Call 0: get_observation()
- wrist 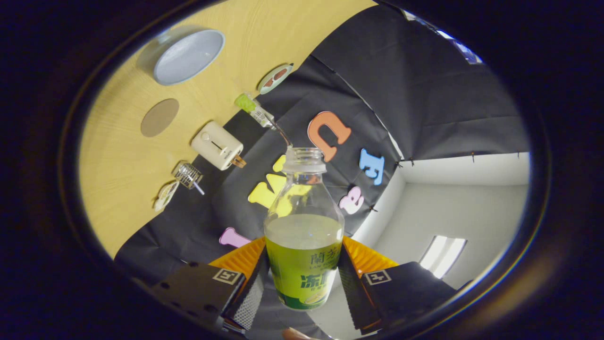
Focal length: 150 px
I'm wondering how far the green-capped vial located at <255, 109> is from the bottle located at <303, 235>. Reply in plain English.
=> Around 51.7 cm.
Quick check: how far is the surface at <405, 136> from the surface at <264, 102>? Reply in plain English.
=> roughly 98.4 cm
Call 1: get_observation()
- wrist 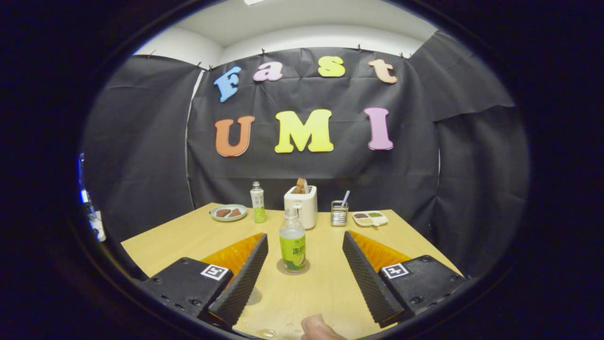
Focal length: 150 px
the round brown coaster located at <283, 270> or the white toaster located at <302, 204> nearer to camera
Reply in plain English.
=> The round brown coaster is in front.
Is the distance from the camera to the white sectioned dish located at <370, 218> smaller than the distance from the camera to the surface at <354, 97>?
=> yes
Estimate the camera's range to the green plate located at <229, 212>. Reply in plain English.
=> 68.4 cm from the camera.
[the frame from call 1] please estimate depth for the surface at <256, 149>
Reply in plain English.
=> About 87.8 cm.
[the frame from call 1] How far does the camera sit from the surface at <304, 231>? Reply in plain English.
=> About 32.2 cm.
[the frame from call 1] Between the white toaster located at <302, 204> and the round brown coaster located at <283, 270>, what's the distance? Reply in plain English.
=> About 30.2 cm apart.
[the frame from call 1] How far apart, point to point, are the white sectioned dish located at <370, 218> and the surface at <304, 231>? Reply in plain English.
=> Roughly 42.4 cm.
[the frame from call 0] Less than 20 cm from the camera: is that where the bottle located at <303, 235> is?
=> yes
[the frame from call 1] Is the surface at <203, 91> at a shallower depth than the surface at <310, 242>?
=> no
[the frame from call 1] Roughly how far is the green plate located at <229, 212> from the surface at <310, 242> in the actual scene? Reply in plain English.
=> Best guess: 46.5 cm.
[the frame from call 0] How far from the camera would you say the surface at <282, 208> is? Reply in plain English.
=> The depth is 9.9 cm.
